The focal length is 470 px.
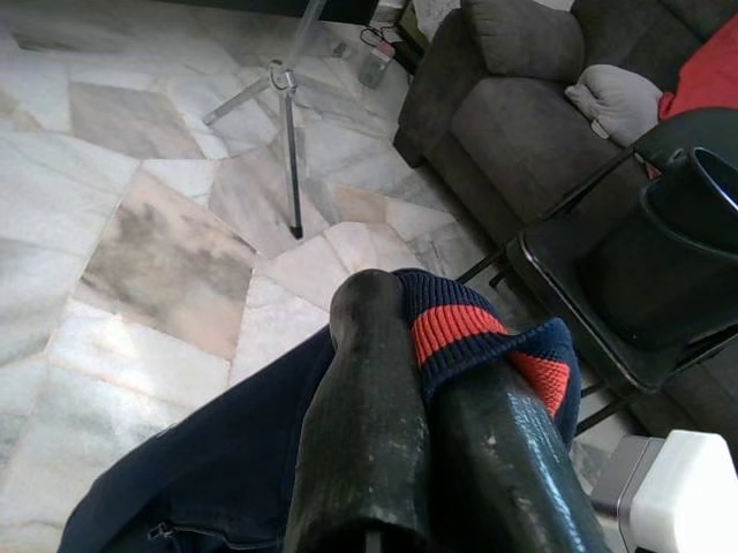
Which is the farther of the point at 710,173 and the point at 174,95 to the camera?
the point at 174,95

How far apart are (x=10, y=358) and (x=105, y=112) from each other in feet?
2.170

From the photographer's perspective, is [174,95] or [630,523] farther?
[174,95]

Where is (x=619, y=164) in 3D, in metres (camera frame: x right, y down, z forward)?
(0.527, -0.250, 1.009)

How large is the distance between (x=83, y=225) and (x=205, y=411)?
3.204 feet

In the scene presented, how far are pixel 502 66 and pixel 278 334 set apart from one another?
3.040 ft

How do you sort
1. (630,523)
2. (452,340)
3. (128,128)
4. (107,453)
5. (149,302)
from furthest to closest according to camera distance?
1. (128,128)
2. (149,302)
3. (107,453)
4. (630,523)
5. (452,340)

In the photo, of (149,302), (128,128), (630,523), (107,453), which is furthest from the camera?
(128,128)

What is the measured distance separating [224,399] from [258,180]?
118.0cm

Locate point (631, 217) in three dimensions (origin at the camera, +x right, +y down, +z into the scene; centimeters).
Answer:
(47.0, -11.5, 86.0)

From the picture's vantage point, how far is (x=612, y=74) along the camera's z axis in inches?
51.17

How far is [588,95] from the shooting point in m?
1.318

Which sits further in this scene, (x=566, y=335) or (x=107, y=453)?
(x=107, y=453)

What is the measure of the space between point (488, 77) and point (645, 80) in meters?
0.444

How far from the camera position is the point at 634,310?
855 mm

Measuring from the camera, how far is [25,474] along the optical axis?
0.701m

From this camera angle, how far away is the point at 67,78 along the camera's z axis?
1148mm

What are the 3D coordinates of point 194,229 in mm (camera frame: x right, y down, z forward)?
(-416, -114, 1072)

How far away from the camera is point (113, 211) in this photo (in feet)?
3.292

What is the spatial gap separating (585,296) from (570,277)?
1.81 inches

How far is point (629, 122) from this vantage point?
50.24 inches

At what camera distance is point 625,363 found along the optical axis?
0.847 m

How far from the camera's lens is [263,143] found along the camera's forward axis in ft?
4.423
